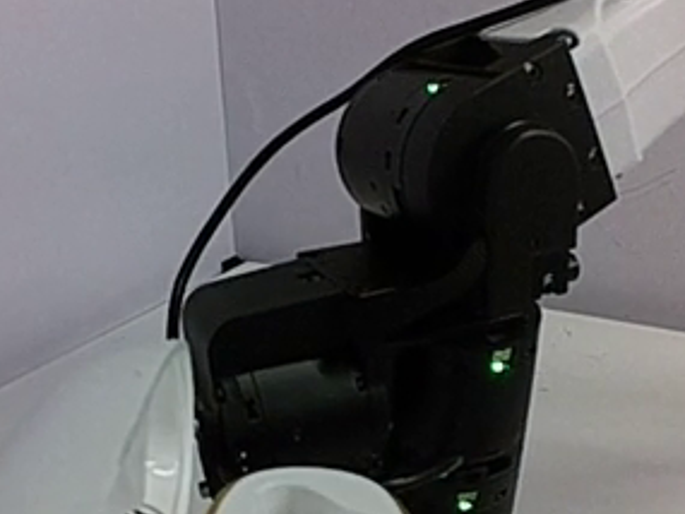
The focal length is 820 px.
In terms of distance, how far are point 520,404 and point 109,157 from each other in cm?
66.8

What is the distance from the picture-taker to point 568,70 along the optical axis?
23.4 cm

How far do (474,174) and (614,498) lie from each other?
35.3cm

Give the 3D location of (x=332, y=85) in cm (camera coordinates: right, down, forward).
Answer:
(-1.0, -19.5, 91.5)

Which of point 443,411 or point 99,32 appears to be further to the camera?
point 99,32

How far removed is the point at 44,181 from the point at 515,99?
63.4 cm

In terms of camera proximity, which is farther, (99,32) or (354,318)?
(99,32)

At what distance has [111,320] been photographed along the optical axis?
2.837 ft

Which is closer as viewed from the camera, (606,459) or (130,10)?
(606,459)

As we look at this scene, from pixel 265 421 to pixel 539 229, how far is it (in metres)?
0.096

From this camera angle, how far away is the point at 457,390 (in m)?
0.252

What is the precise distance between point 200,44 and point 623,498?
0.698 metres

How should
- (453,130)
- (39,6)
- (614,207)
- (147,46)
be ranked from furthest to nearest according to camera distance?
(147,46)
(614,207)
(39,6)
(453,130)

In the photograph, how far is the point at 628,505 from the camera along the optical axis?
491 mm

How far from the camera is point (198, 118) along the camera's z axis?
957mm

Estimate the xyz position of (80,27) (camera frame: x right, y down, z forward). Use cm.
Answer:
(-26.0, -23.5, 77.6)

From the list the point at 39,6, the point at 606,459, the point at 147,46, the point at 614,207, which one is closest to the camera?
the point at 606,459

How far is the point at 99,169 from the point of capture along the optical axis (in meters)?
0.826

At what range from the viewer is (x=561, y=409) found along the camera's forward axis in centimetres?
61.6

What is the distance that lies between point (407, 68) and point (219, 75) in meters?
0.769

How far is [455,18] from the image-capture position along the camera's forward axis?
2.697ft

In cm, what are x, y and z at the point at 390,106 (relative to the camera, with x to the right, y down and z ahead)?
(1.4, -4.4, 23.9)

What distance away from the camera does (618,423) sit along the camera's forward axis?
0.593 metres
